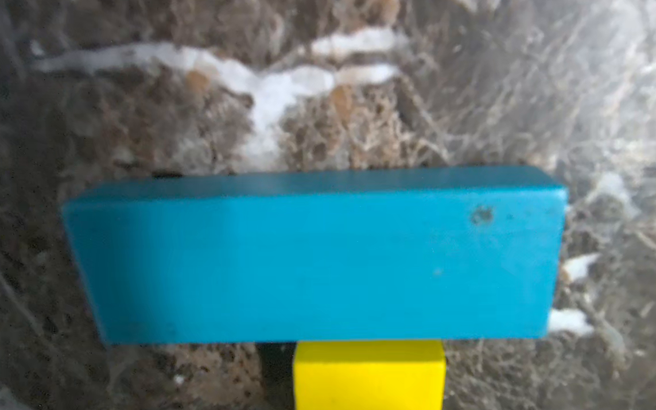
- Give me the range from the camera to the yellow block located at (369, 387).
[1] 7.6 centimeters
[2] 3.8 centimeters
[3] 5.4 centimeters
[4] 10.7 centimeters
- 1
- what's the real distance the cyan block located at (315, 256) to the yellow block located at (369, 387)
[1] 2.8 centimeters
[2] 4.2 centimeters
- 1
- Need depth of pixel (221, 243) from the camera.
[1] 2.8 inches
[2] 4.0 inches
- 1
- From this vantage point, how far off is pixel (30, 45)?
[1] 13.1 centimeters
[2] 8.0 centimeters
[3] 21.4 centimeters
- 2
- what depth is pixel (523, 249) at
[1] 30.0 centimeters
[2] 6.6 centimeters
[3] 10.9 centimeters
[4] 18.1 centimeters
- 2
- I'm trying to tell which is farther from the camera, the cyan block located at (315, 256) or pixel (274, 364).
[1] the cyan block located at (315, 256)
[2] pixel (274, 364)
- 2
